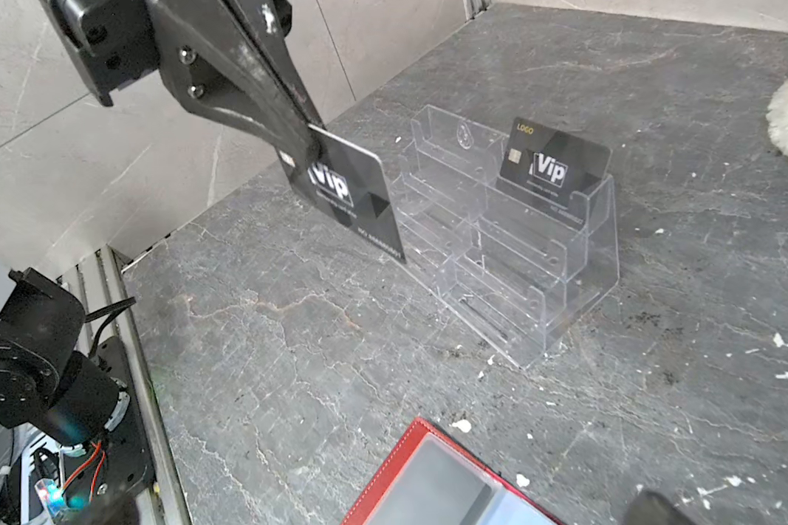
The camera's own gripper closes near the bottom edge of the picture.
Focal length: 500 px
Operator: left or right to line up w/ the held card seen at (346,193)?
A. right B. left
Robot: B
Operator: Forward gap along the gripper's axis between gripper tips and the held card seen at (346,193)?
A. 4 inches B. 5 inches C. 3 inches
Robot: B
